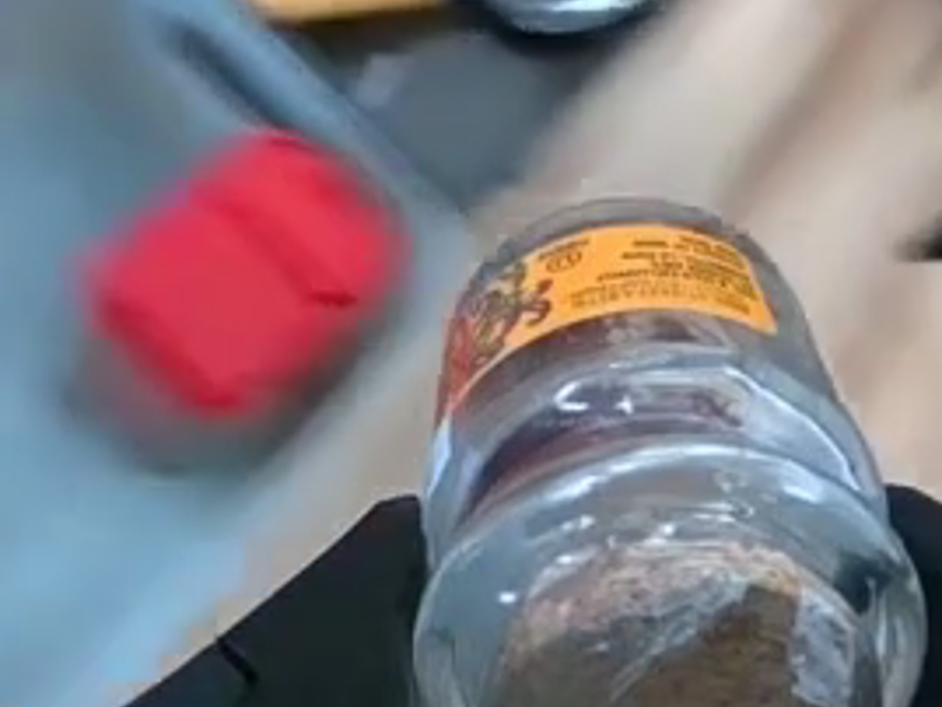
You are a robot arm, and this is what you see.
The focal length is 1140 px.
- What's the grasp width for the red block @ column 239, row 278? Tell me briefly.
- I'd estimate 70 mm.
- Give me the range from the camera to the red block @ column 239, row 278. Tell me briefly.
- Maybe 253 mm.
